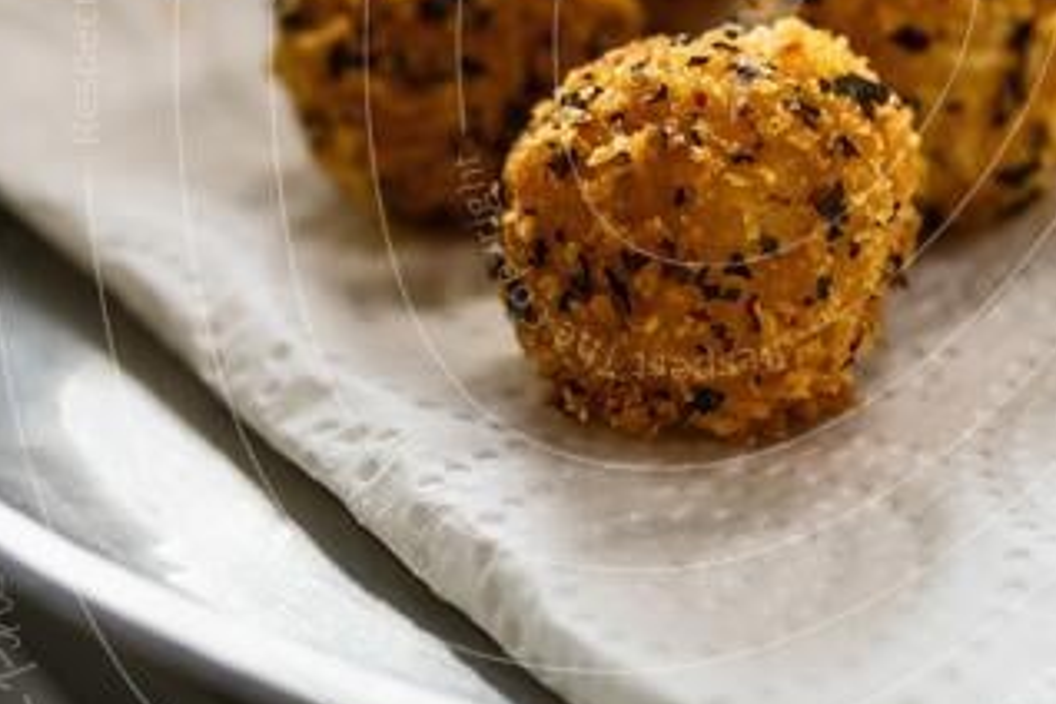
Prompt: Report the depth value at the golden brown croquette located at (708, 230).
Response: The camera is 35.8 cm from the golden brown croquette located at (708, 230).

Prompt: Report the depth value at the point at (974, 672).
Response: The camera is 34.5 cm from the point at (974, 672).

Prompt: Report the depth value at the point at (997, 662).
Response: The camera is 34.6 cm from the point at (997, 662).

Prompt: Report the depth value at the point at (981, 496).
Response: The camera is 36.6 cm from the point at (981, 496).

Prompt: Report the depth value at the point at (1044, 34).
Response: The camera is 39.4 cm from the point at (1044, 34).

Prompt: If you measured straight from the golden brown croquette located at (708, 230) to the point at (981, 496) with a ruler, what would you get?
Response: It's about 3.6 cm.

